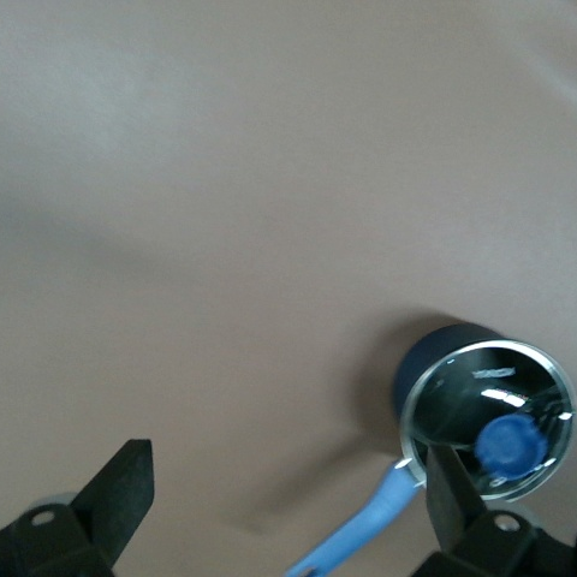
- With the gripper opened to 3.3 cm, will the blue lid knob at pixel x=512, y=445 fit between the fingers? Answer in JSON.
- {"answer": false}
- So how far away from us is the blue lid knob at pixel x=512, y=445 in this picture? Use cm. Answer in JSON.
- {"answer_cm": 40.7}
